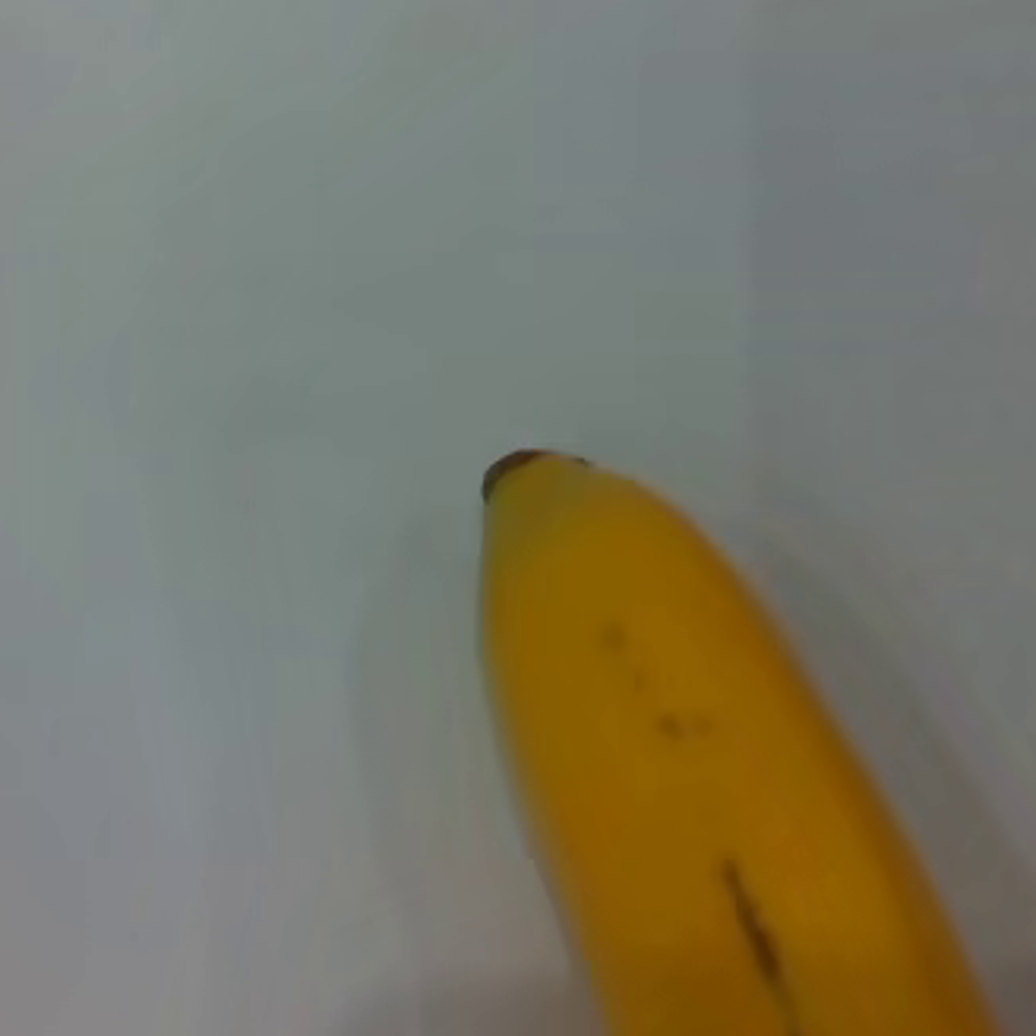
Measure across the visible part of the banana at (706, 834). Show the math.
Real size ≈ 3.4 cm
Edge pixels: (554, 894), (863, 774)
Size in the image = sqrt((863 - 554)^2 + (894 - 774)^2) = 331 px
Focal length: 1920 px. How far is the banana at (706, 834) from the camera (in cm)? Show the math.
Depth = focal length * real size / size in the image = 1920 * 3.4 / 331 = 19.7 cm
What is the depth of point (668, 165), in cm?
30.5
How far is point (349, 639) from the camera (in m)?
0.260
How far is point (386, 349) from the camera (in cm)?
29.0
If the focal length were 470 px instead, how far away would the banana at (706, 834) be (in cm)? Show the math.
Depth = focal length * real size / size in the image = 470 * 3.4 / 331 = 4.8 cm
